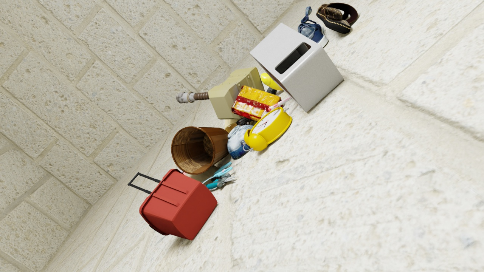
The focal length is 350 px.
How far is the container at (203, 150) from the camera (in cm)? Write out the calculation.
Edges: (171, 150), (227, 150)
Real span: about 16.5 cm
Span in the image = 227 - 171 = 56 px
Distance from the camera = focal length * real span / span in the image = 350 * 16.5 / 56 = 103.1 cm
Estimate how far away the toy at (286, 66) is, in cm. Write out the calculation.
Edges: (306, 42), (279, 86)
Real span: about 16.0 cm
Span in the image = sqrt((306 - 279)^2 + (86 - 42)^2) = 52 px
Distance from the camera = focal length * real span / span in the image = 350 * 16.0 / 52 = 107.7 cm
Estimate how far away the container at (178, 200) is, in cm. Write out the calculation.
Edges: (134, 176), (204, 224)
Real span: about 20.7 cm
Span in the image = sqrt((204 - 134)^2 + (224 - 176)^2) = 85 px
Distance from the camera = focal length * real span / span in the image = 350 * 20.7 / 85 = 85.2 cm
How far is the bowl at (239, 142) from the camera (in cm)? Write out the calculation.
Edges: (241, 125), (237, 159)
Real span: about 9.8 cm
Span in the image = sqrt((241 - 237)^2 + (159 - 125)^2) = 34 px
Distance from the camera = focal length * real span / span in the image = 350 * 9.8 / 34 = 100.9 cm
